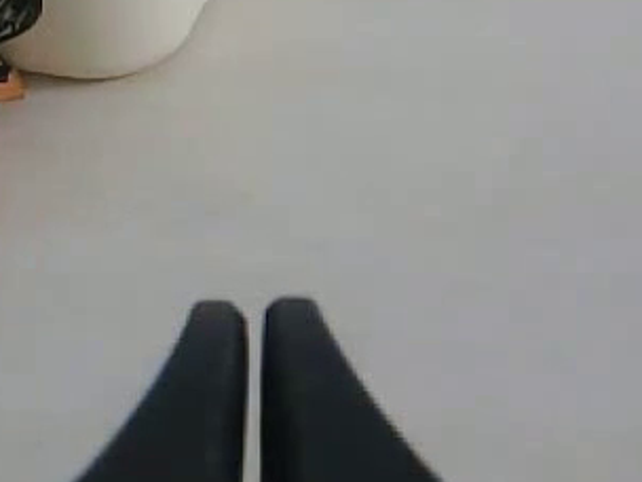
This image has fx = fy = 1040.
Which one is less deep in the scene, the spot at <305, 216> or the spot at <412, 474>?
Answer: the spot at <412, 474>
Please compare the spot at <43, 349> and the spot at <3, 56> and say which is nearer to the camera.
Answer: the spot at <43, 349>
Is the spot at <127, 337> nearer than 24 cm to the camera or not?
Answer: no
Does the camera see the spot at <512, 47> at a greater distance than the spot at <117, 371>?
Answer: yes
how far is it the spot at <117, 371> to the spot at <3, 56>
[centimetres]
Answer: 17.9 cm
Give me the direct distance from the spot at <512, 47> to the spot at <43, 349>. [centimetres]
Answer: 26.3 cm
